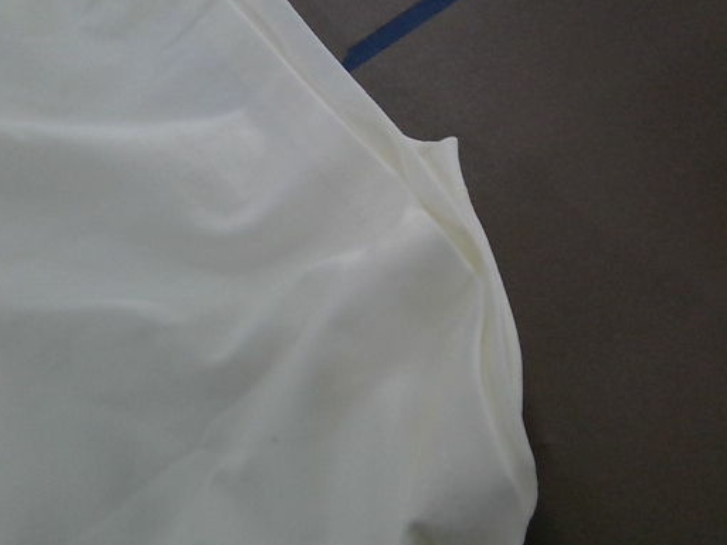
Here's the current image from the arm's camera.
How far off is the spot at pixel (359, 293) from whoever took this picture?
Maybe 21.8 cm.
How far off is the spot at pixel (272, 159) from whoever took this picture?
Maybe 24.9 cm.
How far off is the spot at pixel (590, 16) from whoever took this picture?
Maybe 25.7 cm.
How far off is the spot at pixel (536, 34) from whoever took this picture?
Maybe 25.9 cm.
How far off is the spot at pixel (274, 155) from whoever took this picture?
Maybe 25.0 cm.
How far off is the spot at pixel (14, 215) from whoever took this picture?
Maybe 26.7 cm.
